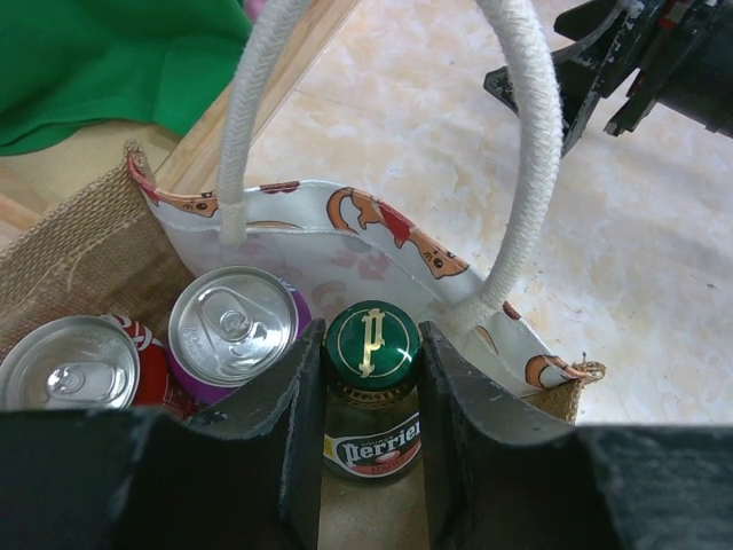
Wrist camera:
Input: Is it the case that point (460,313) lies farther from the camera than point (426,181)?
Output: nope
Input: Point (447,226) or point (694,126): which one is nearer the camera?
Output: It's point (447,226).
Input: From the camera, how far is point (218,116)?
Output: Approximately 30.7 cm.
Input: Point (412,132) and point (479,382): which of them is farther from the lens?
Output: Farther: point (412,132)
